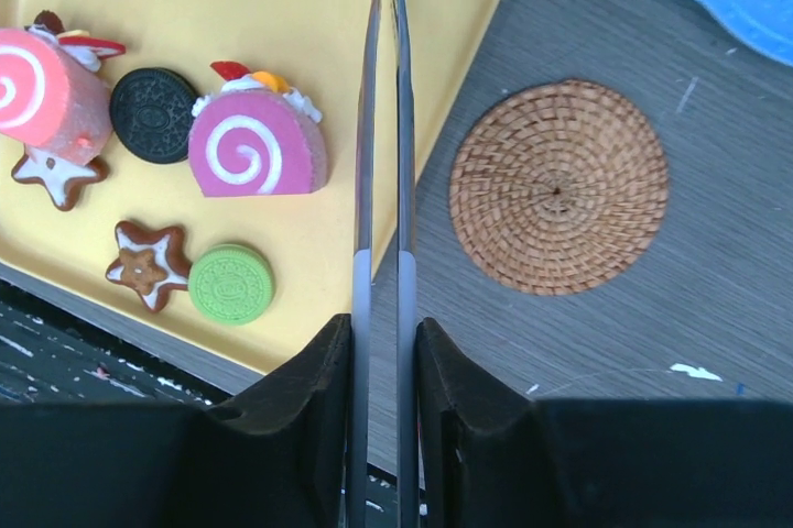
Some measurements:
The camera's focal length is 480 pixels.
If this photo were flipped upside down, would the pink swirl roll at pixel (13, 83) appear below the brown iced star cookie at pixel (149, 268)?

yes

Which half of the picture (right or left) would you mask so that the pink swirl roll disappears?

left

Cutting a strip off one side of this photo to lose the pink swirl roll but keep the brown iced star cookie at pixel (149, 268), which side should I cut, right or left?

left

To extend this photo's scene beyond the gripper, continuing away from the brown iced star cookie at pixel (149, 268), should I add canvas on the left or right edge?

right

